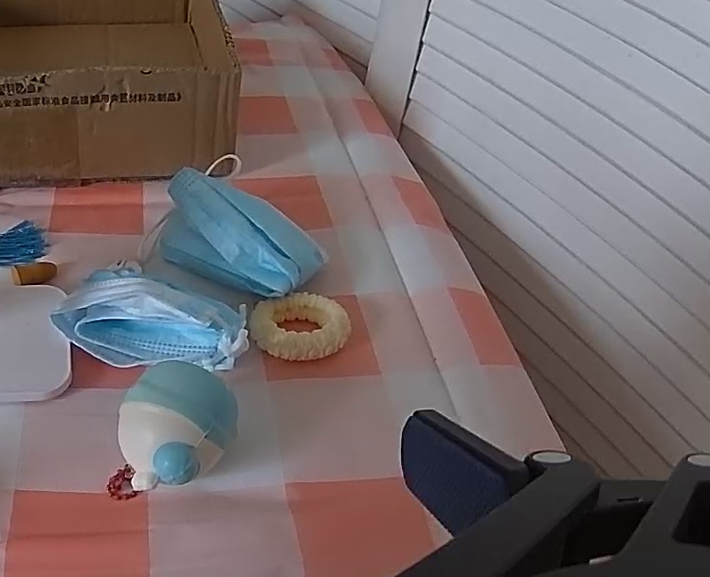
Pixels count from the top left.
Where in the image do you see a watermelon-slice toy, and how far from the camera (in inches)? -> I can't answer that: there isn't a watermelon-slice toy in the photo.
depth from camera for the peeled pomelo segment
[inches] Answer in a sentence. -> This image doesn't seem to have a peeled pomelo segment in it.
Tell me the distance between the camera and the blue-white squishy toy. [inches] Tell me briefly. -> Estimated at 10.0 in.
